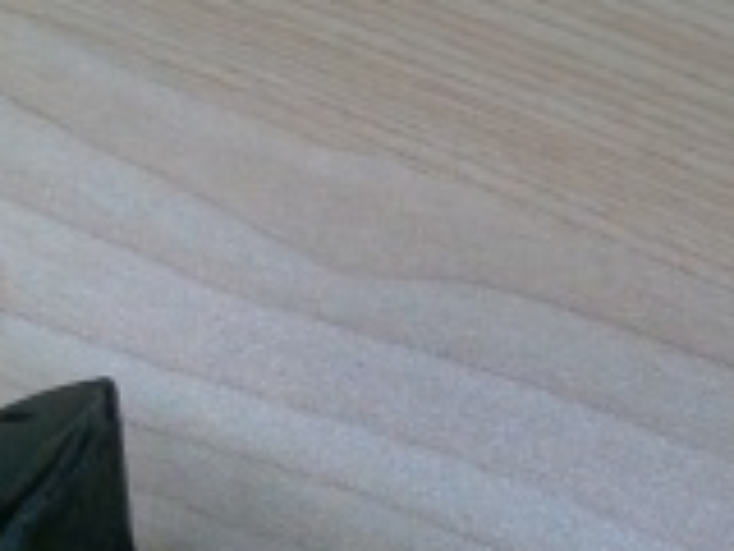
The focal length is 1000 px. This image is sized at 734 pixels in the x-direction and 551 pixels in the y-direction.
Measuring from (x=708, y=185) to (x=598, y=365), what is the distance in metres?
0.03

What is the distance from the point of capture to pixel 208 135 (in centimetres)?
13.6

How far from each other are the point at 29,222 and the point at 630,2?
0.09 meters

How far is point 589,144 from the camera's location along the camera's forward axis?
0.13 metres

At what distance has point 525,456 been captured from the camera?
0.355 ft

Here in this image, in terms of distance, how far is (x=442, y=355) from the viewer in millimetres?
116

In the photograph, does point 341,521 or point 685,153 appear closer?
point 341,521

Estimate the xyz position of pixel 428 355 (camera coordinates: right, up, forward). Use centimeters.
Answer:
(0.7, -0.9, 11.6)

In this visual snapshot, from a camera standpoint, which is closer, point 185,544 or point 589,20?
point 185,544

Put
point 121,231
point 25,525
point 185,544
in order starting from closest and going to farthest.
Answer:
point 25,525 → point 185,544 → point 121,231

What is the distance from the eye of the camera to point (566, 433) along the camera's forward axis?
11.0 cm

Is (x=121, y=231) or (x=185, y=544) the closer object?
(x=185, y=544)

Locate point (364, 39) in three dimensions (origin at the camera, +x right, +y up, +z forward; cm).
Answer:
(0.0, 3.3, 14.5)

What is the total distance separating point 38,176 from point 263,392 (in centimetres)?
4.5

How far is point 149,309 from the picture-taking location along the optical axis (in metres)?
0.12

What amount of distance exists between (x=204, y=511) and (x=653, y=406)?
0.05m

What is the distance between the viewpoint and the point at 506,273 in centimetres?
12.2

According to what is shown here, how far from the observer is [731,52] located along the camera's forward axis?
14.1 cm

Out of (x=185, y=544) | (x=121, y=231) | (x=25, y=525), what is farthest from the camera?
(x=121, y=231)

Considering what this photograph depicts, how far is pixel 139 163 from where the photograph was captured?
5.26 inches

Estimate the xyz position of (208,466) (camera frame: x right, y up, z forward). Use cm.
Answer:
(-1.7, -2.1, 10.9)

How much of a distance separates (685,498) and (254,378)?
0.164ft
